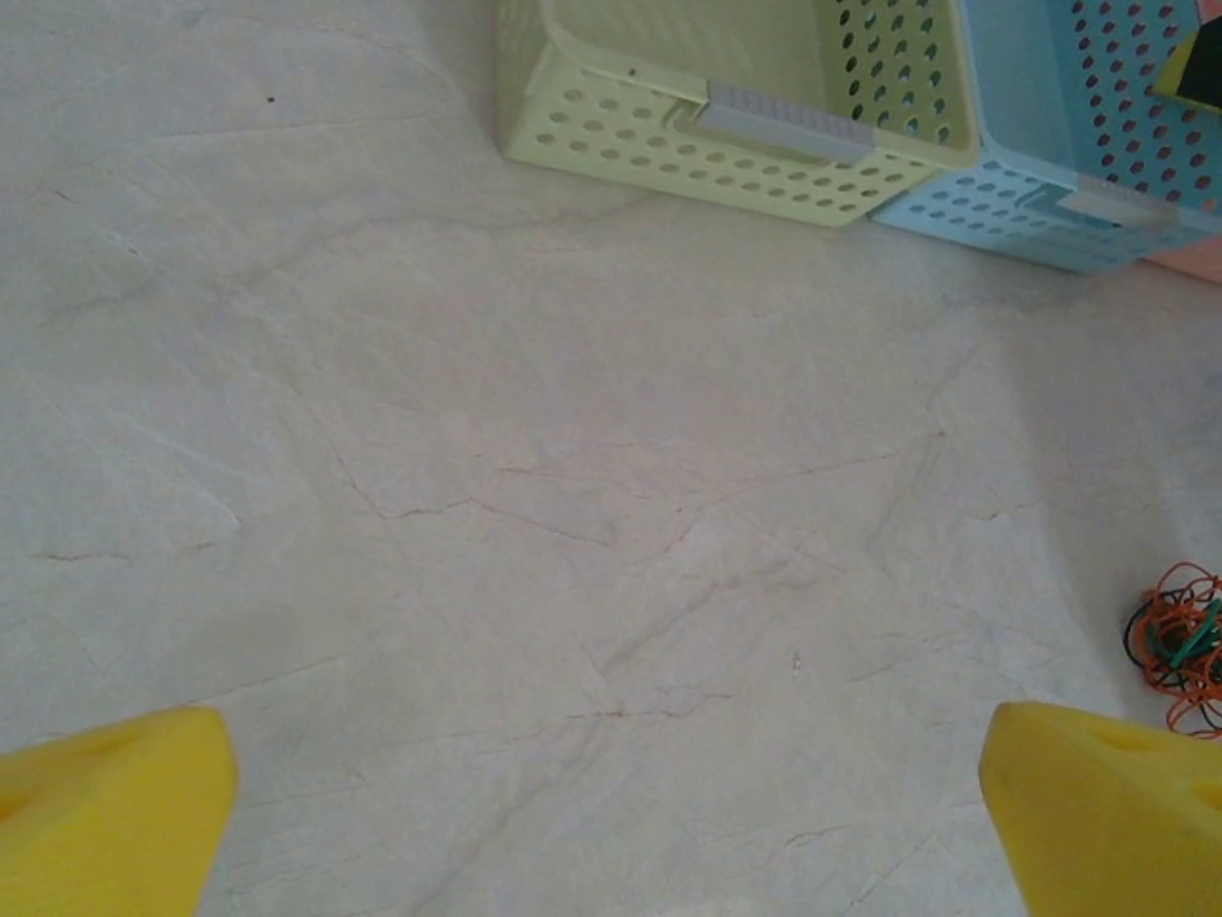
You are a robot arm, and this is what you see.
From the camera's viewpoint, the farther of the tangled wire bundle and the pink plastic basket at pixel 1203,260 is the pink plastic basket.
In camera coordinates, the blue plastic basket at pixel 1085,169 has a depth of forty-nine centimetres.
